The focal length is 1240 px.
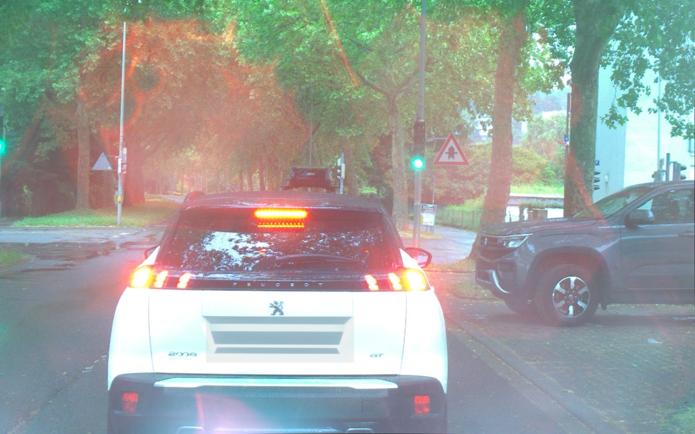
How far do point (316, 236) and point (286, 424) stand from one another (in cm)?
90

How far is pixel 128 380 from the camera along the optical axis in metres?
6.06

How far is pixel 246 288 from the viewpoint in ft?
19.6

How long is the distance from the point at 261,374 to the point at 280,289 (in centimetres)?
41

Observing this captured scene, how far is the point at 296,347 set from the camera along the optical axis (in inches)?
235

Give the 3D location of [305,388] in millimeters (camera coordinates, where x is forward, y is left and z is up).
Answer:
(5950, 190, -838)

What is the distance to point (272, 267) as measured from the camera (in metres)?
6.01

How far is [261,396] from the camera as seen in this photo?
5.90 meters

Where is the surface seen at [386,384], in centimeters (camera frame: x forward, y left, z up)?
(598, -20, -83)

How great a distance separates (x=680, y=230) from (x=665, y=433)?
7.35 m

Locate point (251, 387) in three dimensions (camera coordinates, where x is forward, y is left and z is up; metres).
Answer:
(5.93, 0.45, -0.83)

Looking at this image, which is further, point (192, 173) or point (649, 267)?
point (649, 267)

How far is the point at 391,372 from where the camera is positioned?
19.7 ft

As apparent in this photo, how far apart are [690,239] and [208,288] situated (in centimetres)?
1028

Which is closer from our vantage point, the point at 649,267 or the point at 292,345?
the point at 292,345

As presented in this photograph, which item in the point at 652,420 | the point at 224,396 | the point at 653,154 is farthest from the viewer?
the point at 653,154

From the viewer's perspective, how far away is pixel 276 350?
5.81 m

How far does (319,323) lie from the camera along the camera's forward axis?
598 centimetres

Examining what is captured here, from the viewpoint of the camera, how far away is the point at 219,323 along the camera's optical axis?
5945 millimetres

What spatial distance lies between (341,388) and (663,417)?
3.58 meters

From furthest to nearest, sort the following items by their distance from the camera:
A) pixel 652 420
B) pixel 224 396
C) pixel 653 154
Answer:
pixel 653 154, pixel 652 420, pixel 224 396

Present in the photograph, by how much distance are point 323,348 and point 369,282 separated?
1.26ft
